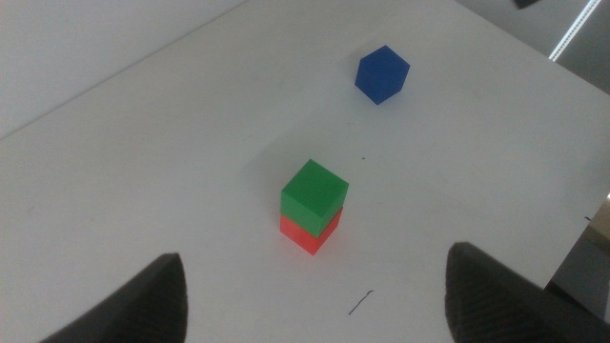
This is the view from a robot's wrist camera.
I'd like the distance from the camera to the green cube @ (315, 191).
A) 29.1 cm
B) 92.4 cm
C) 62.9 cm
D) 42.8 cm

D)

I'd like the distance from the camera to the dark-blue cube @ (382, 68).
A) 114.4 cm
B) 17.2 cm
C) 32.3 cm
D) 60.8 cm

D)

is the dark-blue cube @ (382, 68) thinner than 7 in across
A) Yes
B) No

A)

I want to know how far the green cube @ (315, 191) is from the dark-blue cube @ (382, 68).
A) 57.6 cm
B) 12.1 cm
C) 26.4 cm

C)

